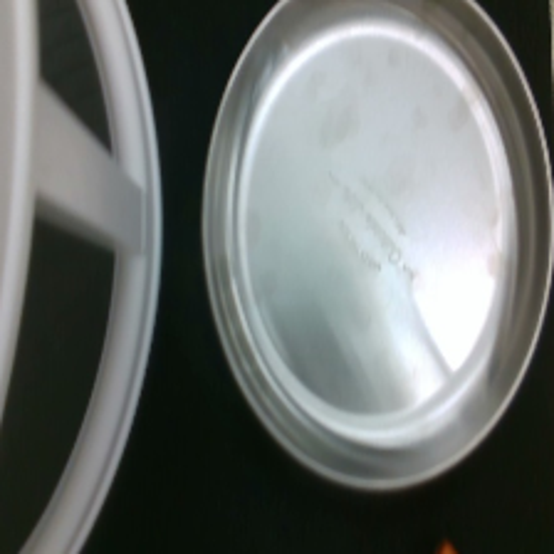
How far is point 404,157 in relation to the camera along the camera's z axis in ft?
0.938

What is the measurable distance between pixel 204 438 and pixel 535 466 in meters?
0.158

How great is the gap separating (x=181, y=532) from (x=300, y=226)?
0.111m

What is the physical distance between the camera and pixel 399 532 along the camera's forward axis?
11.35 inches

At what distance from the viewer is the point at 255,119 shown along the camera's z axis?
0.285 meters

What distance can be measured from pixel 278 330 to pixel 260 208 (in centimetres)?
3.9

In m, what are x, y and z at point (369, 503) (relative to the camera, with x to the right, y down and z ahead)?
(0.040, 0.071, 0.289)

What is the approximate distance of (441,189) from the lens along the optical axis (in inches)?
11.22

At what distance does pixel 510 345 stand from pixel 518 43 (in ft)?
0.333

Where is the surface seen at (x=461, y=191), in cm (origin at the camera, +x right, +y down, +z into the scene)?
(8.2, -2.7, 28.5)

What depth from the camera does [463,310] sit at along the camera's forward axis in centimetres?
28.2

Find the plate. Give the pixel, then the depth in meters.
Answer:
[372, 236], 0.283 meters

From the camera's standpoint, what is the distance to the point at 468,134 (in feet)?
0.941

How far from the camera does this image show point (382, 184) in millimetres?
285

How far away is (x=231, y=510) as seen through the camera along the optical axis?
0.287 m
